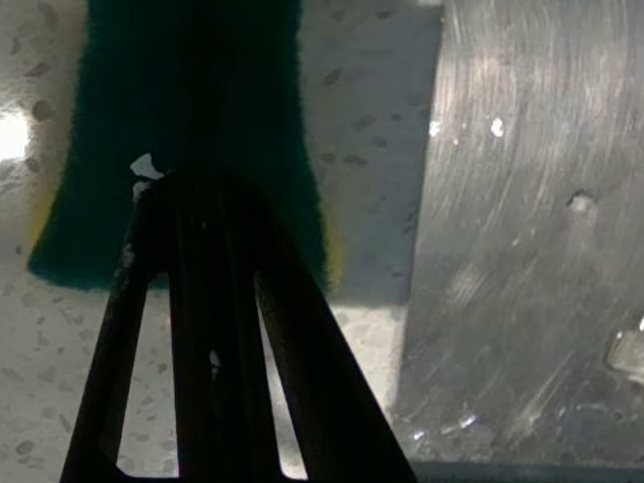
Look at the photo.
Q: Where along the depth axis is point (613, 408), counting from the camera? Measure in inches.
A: approx. 17.7 in
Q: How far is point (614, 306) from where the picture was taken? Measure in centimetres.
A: approx. 43.4 cm
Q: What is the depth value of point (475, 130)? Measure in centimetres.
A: approx. 40.4 cm
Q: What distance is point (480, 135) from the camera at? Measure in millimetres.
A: approx. 405 mm
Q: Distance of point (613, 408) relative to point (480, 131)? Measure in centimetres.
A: approx. 14.8 cm
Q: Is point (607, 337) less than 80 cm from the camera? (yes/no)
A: yes
